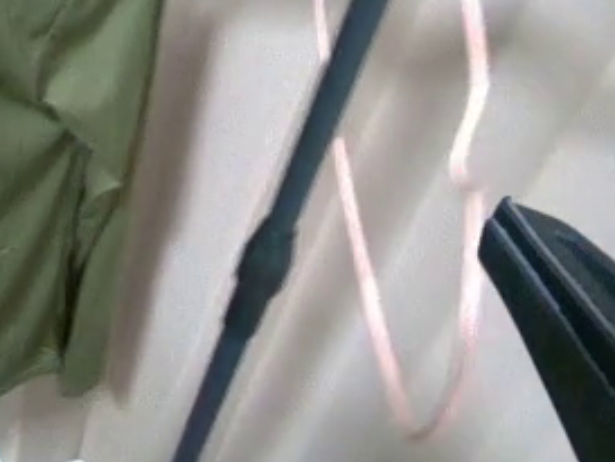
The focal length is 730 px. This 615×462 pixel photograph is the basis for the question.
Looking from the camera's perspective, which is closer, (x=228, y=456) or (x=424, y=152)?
(x=424, y=152)

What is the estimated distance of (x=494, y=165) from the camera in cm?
68.4

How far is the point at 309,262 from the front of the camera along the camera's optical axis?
770 millimetres

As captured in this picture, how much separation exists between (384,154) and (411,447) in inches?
18.28

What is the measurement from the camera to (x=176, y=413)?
3.167ft

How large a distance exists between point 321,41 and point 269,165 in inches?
5.20

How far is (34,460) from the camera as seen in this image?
1.057 meters

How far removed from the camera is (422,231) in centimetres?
73.6

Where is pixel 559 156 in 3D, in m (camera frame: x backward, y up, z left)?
(-0.678, 0.063, -0.209)

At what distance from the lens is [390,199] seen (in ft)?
2.335

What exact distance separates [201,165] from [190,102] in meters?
0.069

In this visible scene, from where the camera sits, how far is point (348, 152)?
0.683m

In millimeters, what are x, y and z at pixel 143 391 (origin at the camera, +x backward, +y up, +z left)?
(-937, -209, 216)

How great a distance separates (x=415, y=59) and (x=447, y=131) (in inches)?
3.03

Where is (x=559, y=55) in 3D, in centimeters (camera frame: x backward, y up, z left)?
(-61.5, 13.5, -18.9)

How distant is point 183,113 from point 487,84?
25.3 centimetres

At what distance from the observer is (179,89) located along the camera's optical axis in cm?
63.5

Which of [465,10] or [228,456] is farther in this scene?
[228,456]

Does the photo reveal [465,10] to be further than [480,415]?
No

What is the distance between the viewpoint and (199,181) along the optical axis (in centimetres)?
70.3

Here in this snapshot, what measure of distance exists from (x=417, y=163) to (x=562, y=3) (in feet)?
0.555
